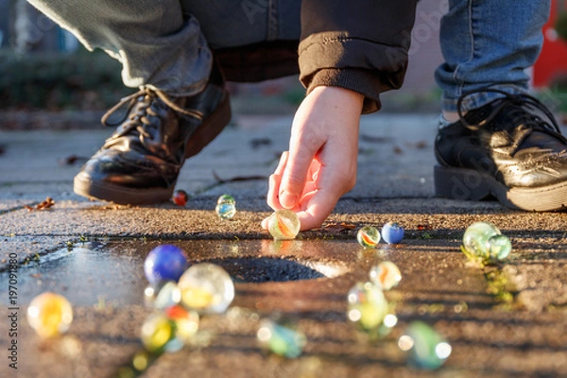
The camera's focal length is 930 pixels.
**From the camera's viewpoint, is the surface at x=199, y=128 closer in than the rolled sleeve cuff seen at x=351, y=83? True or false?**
False

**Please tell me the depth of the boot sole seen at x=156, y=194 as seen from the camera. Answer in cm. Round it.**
Depth: 94 centimetres.

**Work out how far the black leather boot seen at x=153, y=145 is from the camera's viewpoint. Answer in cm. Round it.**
I'd say 94 centimetres.

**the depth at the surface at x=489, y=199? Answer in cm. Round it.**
Somewhere near 93 centimetres.

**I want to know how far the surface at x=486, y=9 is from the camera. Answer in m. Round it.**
Maybe 0.93 metres.

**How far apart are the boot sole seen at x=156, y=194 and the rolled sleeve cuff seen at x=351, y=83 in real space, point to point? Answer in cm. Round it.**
Roughly 27 centimetres in a straight line.

